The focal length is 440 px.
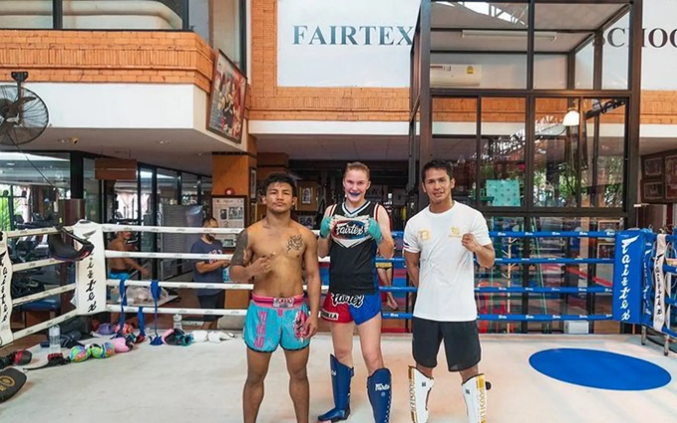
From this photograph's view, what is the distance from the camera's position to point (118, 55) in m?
4.46

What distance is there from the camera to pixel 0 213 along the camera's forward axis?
20.9 feet

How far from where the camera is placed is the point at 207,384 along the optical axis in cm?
309

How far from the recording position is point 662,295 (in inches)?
149

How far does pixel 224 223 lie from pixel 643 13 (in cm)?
706

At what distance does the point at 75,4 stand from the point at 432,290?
15.7 feet

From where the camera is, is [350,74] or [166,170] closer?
[350,74]

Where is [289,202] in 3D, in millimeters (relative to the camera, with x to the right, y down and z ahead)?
(-260, -50, 2324)

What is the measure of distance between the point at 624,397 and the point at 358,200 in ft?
7.43

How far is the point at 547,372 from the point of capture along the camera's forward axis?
3342mm

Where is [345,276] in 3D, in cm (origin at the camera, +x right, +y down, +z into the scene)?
(4, 37, 249)

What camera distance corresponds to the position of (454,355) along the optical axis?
2.29 metres

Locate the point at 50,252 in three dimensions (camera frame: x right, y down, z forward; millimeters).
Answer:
(-2417, 345, 3664)

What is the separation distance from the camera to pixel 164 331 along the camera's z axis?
421 cm

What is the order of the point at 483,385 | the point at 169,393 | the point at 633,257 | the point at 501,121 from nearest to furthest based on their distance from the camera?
the point at 483,385 → the point at 169,393 → the point at 633,257 → the point at 501,121

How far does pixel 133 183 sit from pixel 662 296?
8334 millimetres

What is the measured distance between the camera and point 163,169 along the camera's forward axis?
992 cm

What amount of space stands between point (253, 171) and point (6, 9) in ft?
11.9

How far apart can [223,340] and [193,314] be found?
1.68ft

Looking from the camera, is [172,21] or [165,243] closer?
[172,21]

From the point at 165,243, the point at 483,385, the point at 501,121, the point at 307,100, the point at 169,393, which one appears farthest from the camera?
the point at 165,243

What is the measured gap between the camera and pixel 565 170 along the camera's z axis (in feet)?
16.1

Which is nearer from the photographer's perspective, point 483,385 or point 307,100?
point 483,385
